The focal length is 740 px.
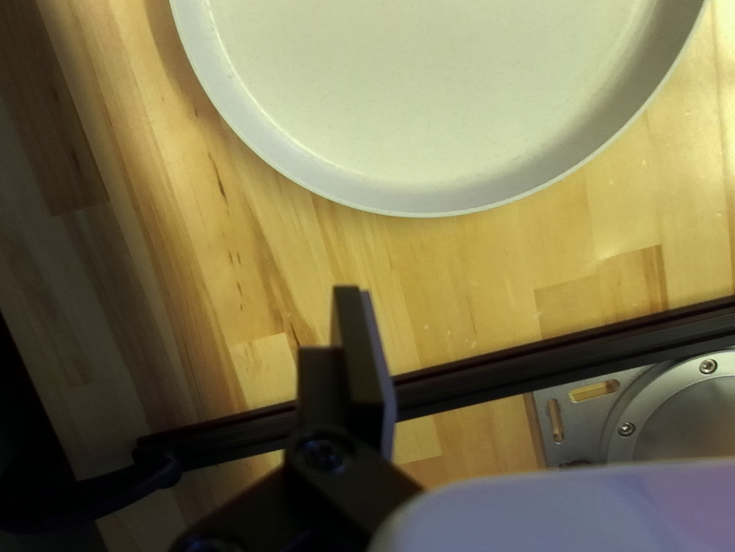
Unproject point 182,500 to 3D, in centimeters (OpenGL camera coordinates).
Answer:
(-11.6, -14.1, -44.5)

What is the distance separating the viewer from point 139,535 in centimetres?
45.1

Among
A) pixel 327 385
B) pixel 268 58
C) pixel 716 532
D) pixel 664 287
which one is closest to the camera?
pixel 716 532

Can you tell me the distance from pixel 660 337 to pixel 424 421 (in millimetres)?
138

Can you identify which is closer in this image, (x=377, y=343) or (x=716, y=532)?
(x=716, y=532)

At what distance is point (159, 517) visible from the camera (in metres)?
0.447

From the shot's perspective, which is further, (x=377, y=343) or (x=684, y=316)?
(x=684, y=316)

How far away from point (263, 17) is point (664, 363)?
288 millimetres

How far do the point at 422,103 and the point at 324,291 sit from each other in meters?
0.111

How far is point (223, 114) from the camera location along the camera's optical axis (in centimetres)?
35.4

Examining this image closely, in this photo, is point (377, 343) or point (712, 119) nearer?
point (377, 343)

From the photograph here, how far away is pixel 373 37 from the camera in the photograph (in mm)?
369

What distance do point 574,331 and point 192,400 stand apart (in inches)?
8.78

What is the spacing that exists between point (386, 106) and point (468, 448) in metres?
0.209

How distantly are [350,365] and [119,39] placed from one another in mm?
302

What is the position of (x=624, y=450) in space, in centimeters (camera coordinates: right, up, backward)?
(14.8, -10.2, -44.4)

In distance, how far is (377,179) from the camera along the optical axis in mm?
389

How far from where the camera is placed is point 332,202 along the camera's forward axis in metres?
0.396

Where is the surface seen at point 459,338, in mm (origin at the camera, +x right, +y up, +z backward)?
(51, -36, -427)

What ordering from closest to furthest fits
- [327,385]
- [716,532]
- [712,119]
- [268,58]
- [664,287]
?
[716,532] → [327,385] → [268,58] → [712,119] → [664,287]

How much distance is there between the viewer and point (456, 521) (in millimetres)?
74

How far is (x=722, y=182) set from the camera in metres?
0.411

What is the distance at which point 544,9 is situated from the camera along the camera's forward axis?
373 mm
